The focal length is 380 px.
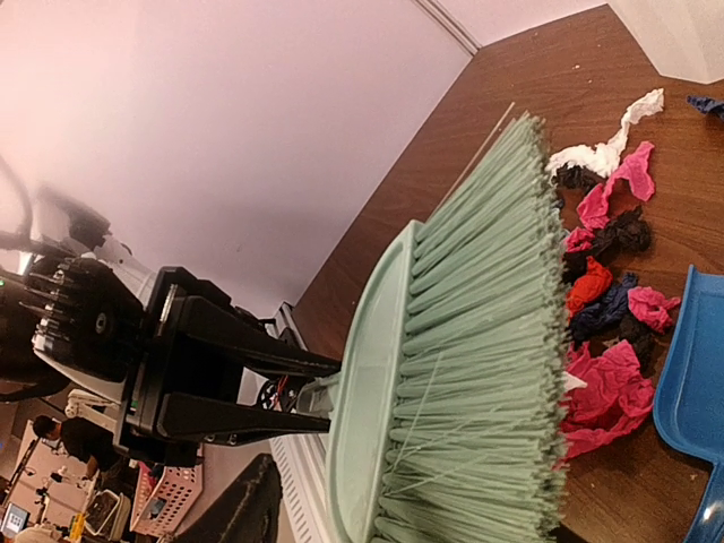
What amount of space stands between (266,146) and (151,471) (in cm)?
74.9

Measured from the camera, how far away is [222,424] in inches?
5.90

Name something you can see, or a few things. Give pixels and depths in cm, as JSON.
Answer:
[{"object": "paper scraps", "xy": [605, 306], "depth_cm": 22.7}, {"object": "mint-green hand brush", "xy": [475, 363], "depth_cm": 7.2}, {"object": "blue dustpan", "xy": [692, 385], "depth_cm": 15.4}]

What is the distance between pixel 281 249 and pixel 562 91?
571mm

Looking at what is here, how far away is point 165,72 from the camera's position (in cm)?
59.1

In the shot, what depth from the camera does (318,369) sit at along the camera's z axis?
0.548 ft

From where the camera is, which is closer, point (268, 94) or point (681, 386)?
point (681, 386)

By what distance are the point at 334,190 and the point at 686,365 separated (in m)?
0.681

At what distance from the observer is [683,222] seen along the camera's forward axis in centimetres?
20.6

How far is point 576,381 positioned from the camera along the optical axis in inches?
7.12

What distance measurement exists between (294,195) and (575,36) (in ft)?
1.886

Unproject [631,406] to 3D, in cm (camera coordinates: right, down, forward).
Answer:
(13.8, 7.2, 15.8)

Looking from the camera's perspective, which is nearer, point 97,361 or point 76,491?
point 97,361

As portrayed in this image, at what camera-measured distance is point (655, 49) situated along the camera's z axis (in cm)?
24.7

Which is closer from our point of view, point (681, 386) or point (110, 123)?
point (681, 386)

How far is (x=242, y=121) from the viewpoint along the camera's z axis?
666 millimetres

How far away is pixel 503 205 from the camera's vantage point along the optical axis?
0.247ft

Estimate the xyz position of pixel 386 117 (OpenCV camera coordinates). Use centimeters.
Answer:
(3.9, -31.9, 76.3)
